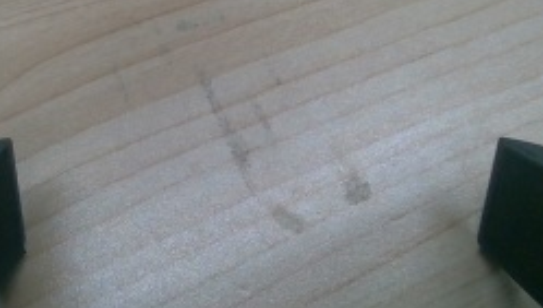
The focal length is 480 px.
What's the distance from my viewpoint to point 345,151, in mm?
113

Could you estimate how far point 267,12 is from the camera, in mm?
124

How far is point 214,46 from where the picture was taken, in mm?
118

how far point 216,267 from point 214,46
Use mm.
54

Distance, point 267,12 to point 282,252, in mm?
62

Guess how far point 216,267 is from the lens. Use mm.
100

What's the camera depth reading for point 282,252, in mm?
103

